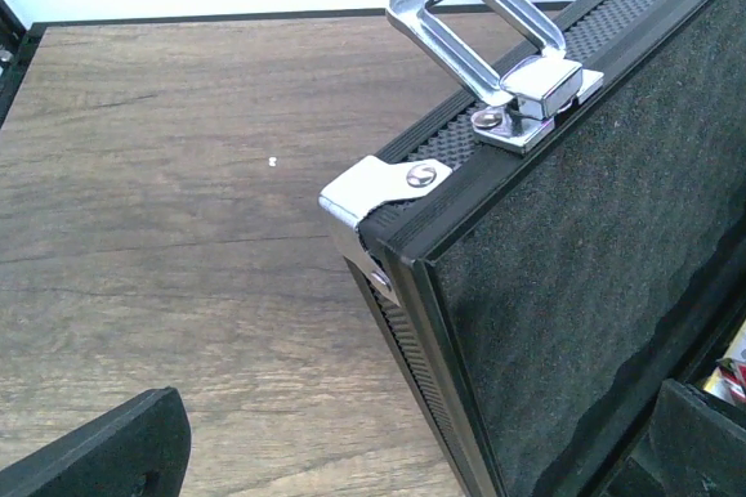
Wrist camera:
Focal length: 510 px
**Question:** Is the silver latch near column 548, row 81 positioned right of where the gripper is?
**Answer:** Yes

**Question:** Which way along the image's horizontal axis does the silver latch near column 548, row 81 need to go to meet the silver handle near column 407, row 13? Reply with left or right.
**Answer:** Left

